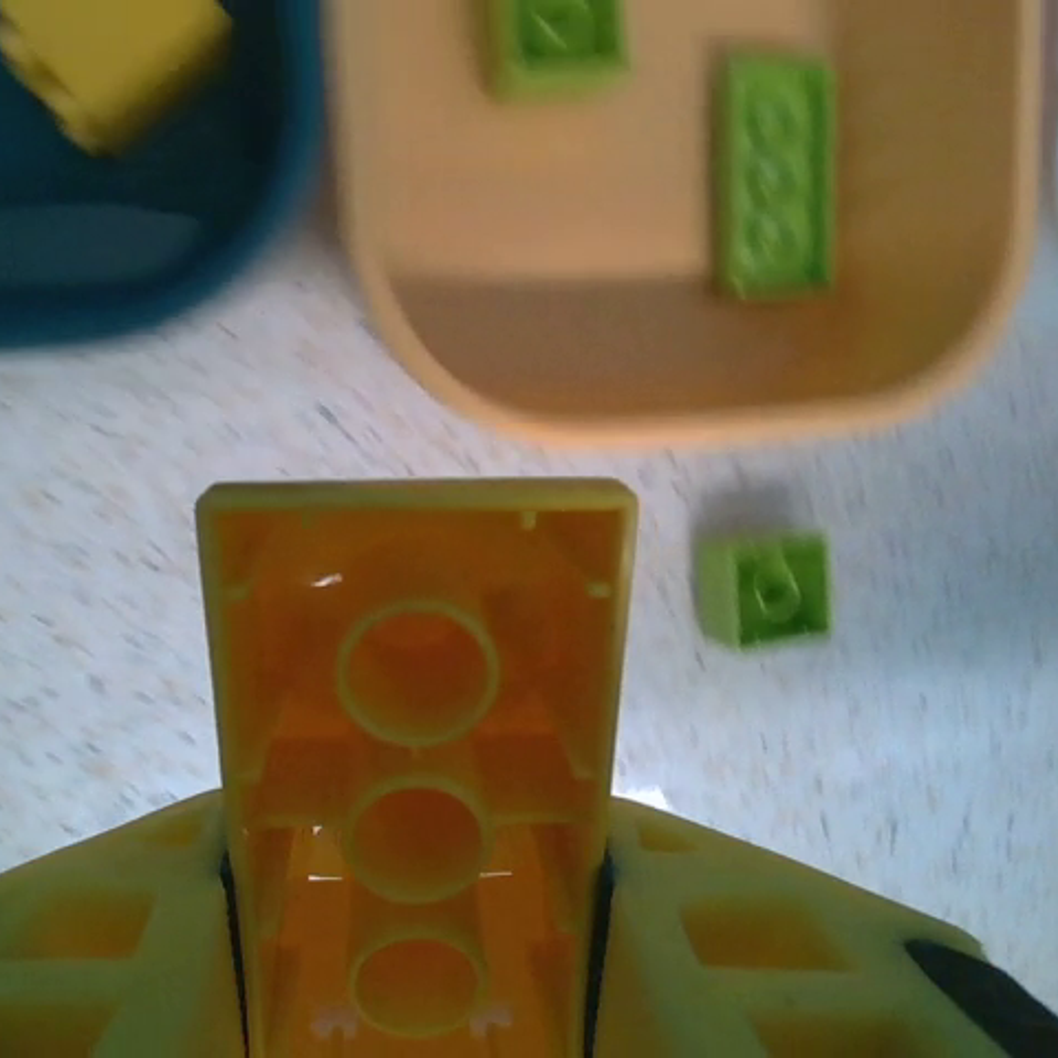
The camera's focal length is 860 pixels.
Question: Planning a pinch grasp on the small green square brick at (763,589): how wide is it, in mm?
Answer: About 36 millimeters across.

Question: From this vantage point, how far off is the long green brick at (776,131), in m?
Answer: The camera is 0.245 meters from the long green brick at (776,131).

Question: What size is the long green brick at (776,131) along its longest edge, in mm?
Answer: 67 millimeters or so.

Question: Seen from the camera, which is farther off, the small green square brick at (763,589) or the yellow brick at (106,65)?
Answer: The small green square brick is deeper.

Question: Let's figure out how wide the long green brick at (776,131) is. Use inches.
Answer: About 1.4 inches, judging by the image.

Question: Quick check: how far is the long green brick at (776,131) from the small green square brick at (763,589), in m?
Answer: It comes to 0.132 meters.

